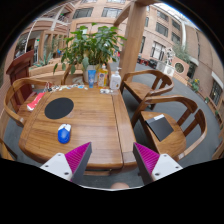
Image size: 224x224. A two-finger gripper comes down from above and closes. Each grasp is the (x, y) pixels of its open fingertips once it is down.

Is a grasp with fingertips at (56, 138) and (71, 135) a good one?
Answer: Yes

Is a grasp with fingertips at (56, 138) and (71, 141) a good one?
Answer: Yes

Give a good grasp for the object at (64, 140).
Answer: [[56, 136], [72, 136]]

